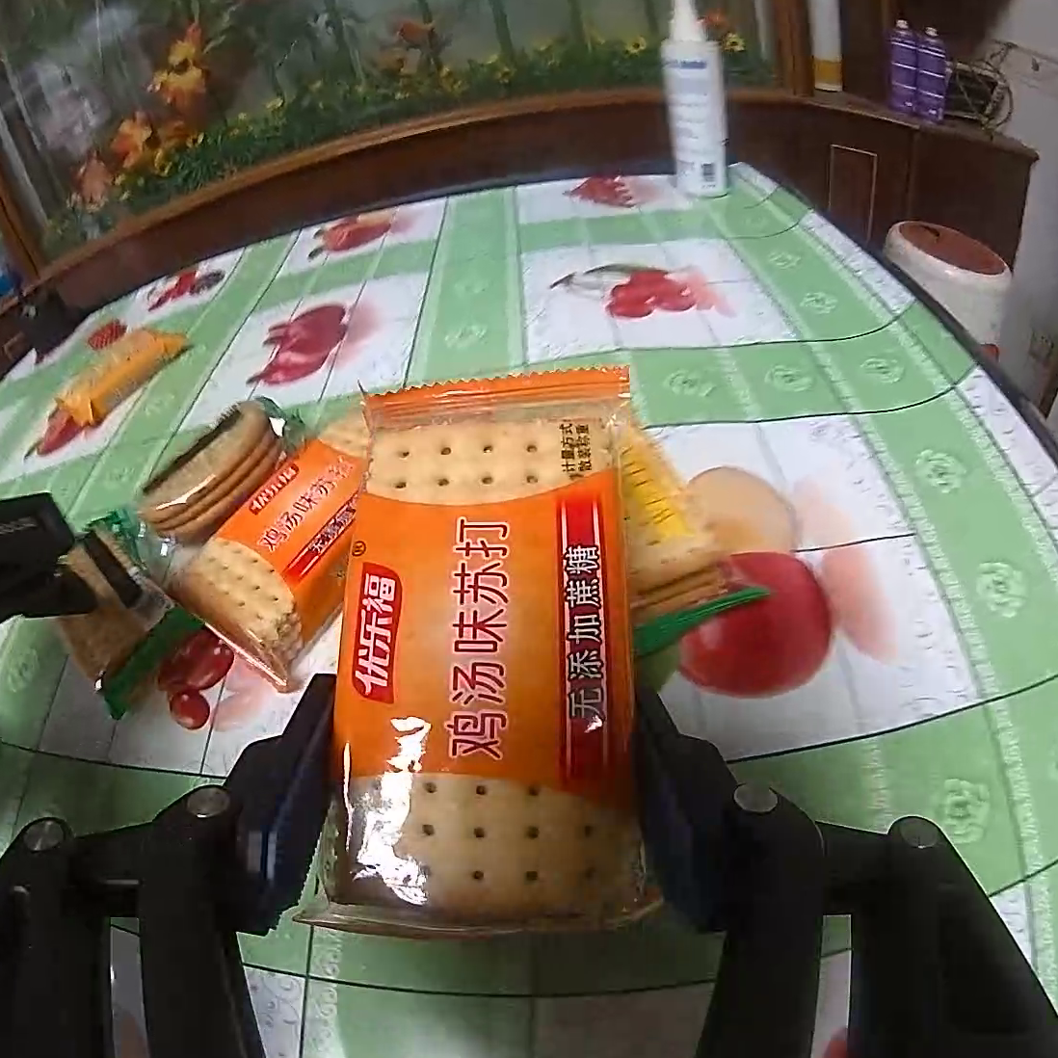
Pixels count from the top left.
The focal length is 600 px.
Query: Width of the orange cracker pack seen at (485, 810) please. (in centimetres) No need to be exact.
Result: 5 cm
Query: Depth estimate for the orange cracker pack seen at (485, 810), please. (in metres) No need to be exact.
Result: 0.09 m
